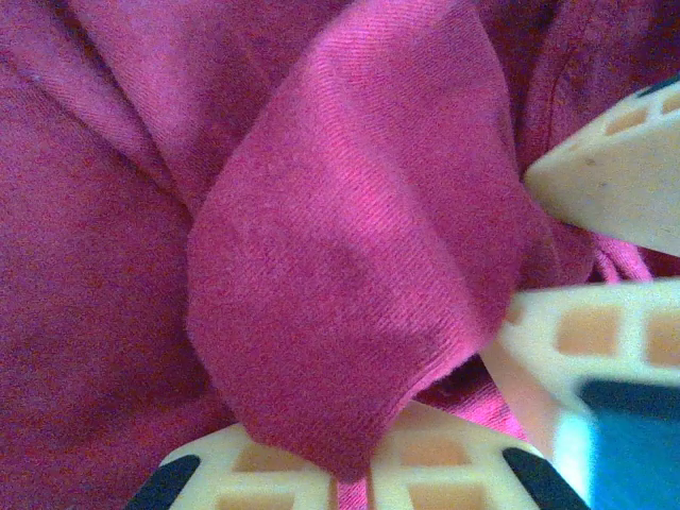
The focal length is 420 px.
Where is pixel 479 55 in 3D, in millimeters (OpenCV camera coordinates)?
(32, -47, 97)

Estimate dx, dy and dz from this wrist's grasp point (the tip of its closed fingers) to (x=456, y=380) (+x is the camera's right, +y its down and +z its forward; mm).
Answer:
(27, -2, 13)

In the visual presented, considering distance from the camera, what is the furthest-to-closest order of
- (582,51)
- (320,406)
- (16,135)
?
(582,51)
(16,135)
(320,406)

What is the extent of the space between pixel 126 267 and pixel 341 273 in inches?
2.37

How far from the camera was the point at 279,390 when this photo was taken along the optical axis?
6.7 centimetres

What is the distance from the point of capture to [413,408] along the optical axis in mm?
78

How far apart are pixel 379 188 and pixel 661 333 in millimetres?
47

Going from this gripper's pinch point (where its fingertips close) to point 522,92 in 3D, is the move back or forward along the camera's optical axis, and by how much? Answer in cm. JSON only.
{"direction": "forward", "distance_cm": 3.6}

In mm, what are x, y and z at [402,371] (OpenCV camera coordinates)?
(9, 18, 63)

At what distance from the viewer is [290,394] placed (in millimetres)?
66

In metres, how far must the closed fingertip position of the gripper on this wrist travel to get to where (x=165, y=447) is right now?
0.044

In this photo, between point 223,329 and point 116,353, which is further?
point 116,353

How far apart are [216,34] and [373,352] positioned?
8.6 cm

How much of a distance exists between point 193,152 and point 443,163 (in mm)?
58

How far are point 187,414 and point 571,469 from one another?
0.082 meters

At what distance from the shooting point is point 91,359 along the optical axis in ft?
0.305

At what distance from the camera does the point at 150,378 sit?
0.321ft

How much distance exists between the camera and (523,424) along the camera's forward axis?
0.082 m

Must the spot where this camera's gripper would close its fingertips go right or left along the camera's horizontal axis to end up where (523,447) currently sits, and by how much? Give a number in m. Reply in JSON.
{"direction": "right", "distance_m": 0.026}

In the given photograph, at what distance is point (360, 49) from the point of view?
0.075 m

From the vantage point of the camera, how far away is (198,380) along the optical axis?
0.103m

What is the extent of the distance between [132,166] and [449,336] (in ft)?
0.278

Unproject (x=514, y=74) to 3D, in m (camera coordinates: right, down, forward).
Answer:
(0.054, -0.057, 0.129)

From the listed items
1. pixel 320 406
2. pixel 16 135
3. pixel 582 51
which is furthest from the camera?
pixel 582 51

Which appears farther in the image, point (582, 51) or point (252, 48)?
point (582, 51)

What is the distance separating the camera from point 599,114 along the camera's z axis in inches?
5.25
